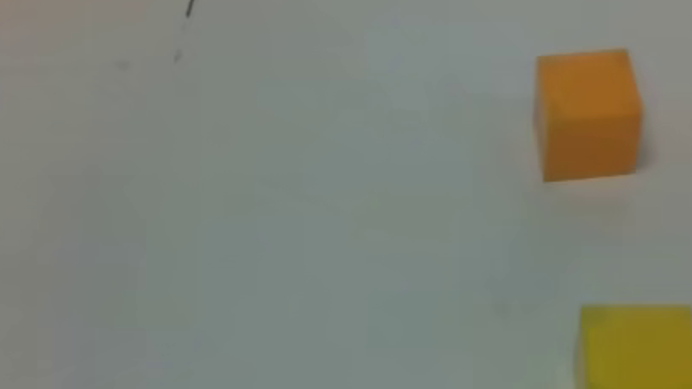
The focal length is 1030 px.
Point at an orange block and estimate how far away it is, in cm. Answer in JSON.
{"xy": [589, 114], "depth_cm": 42.0}
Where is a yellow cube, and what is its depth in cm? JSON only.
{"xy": [638, 359], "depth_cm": 34.7}
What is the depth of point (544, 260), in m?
0.42
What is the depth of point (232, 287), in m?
0.42
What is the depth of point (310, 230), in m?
0.44
